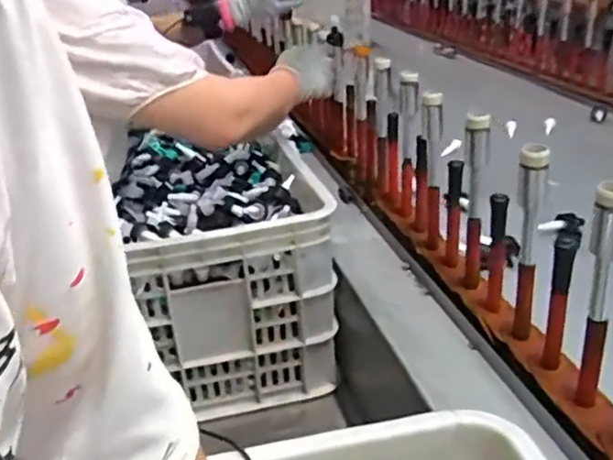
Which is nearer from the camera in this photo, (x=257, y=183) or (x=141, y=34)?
(x=141, y=34)

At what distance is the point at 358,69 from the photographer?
1120 mm

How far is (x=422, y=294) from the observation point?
0.834 metres

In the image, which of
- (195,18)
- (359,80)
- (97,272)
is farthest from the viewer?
(195,18)

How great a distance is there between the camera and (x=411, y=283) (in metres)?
0.863

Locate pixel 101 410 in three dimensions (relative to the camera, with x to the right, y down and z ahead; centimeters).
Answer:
(-8.6, 7.6, 26.8)

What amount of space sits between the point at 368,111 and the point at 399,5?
1.550m

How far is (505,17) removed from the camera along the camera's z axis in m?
2.380

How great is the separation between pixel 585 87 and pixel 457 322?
118.6cm

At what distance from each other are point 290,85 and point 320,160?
0.331 metres

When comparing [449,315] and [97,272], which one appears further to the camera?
[449,315]

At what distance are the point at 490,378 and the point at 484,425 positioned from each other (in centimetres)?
20.0

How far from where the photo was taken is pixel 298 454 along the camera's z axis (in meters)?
0.454

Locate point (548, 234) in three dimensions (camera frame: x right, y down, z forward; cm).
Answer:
(35.4, 0.6, 96.9)

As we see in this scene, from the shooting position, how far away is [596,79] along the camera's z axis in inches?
70.11

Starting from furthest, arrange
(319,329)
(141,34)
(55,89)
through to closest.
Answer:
(319,329) > (141,34) > (55,89)

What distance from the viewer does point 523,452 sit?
456 mm

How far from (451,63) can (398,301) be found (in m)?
1.585

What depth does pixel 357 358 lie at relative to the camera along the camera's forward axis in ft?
3.000

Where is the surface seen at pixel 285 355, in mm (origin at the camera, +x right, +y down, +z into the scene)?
(-29, 174, 894)

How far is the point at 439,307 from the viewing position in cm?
80.3

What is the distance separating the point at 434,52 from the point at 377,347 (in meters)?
1.648

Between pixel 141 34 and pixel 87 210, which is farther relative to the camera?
pixel 141 34
